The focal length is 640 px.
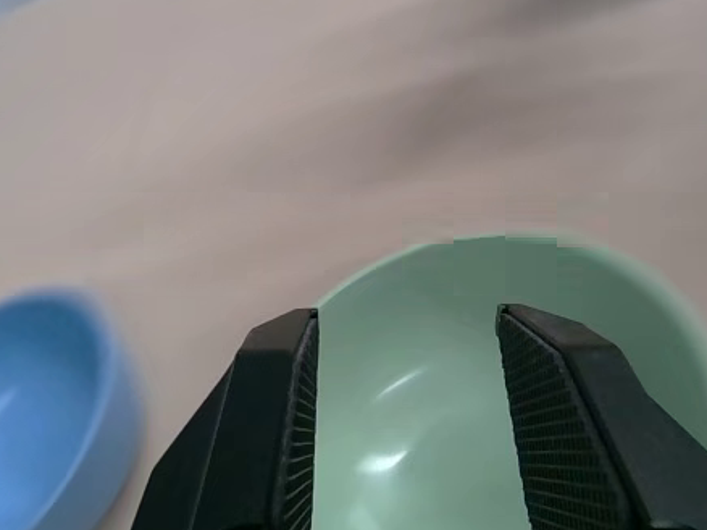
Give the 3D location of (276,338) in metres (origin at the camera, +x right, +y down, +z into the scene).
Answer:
(-0.010, 0.010, 0.084)

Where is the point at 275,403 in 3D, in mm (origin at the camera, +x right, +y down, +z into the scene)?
(-9, 15, 71)

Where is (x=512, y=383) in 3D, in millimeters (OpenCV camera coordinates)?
(24, 18, 98)

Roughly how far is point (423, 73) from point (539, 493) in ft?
1.04

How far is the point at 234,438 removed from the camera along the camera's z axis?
0.07 meters

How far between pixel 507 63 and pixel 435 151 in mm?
70

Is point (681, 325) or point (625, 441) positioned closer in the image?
point (625, 441)

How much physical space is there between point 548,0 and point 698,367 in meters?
0.27

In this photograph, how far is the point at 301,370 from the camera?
0.257 ft

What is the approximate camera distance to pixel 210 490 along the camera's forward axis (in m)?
0.06

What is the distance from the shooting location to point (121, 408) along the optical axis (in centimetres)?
26.0

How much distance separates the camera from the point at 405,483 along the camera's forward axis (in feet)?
0.72

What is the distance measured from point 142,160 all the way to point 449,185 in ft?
0.73

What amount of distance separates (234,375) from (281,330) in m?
0.01

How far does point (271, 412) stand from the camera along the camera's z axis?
70mm

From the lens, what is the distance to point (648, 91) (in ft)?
0.99

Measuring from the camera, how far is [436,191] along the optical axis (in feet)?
1.01

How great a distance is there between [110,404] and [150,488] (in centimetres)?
20.2

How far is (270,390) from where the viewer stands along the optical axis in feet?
0.24
